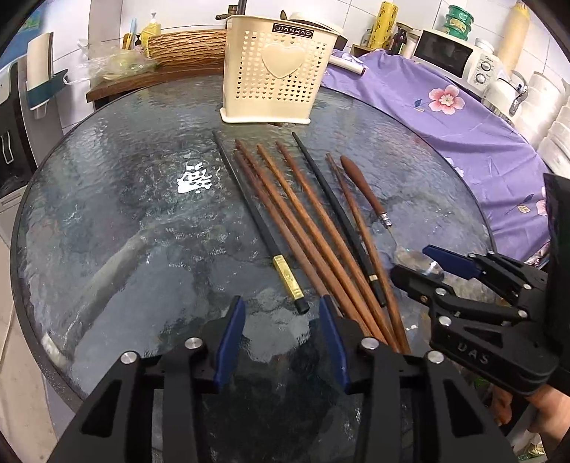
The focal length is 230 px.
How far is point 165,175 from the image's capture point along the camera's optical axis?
197 mm

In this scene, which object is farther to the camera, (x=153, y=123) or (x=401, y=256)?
(x=153, y=123)

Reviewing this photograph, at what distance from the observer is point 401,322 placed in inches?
5.21

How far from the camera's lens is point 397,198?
24.6 cm

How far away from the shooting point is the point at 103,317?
0.102 m

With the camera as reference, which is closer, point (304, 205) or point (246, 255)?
point (246, 255)

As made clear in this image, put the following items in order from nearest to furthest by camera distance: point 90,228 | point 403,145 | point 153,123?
point 90,228 < point 153,123 < point 403,145

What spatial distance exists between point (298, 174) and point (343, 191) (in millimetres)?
50

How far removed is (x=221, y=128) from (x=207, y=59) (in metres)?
0.588

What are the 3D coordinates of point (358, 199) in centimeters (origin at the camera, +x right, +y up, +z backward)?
(7.6, 3.4, -22.5)

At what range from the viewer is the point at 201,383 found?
5.9cm

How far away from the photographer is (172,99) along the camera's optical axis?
345mm

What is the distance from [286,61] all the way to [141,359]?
32.3 centimetres

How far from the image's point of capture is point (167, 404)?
43mm

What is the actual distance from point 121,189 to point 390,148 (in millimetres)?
399

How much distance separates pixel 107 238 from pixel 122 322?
73 millimetres

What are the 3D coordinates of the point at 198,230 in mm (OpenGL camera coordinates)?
(-65, 1, -162)

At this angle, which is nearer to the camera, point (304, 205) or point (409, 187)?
point (304, 205)

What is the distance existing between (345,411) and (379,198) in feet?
0.686

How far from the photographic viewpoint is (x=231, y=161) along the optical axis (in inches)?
8.95

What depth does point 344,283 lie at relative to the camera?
14.7cm

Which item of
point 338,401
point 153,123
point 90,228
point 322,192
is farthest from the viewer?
point 153,123

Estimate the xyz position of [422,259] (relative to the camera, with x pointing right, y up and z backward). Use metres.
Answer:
(0.114, -0.022, -0.163)
